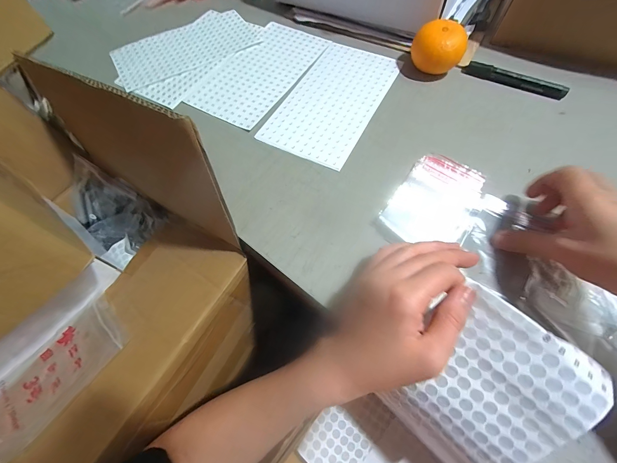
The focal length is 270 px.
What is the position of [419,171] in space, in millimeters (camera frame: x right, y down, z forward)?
(132, -72, 326)

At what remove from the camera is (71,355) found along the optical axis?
0.31 meters

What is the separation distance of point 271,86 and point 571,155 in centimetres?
41.1

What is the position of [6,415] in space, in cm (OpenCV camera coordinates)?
(-31.0, 18.9, 28.2)

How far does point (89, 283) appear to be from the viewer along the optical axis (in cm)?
35.0

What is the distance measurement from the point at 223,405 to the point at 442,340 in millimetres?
221

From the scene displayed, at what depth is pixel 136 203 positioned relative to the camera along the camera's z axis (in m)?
0.42

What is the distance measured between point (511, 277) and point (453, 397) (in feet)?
0.42

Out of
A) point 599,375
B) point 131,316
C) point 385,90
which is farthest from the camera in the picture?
point 385,90

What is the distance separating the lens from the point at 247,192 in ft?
1.10

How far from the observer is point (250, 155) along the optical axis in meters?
0.36

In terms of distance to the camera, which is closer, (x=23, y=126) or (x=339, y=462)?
(x=339, y=462)

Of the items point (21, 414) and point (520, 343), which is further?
point (21, 414)

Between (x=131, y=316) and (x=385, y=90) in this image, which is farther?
(x=385, y=90)

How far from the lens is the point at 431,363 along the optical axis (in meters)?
0.19

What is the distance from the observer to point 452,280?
213 mm

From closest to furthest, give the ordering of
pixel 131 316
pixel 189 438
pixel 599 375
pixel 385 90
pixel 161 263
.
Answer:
1. pixel 599 375
2. pixel 189 438
3. pixel 131 316
4. pixel 161 263
5. pixel 385 90

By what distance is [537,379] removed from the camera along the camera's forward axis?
0.677 feet

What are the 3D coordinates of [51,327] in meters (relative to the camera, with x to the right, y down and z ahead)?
(-0.313, 0.117, 0.334)

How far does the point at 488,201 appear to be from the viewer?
308 mm

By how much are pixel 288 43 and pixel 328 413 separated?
0.55 m

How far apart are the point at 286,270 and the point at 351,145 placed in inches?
7.34

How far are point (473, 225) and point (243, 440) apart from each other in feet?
1.05
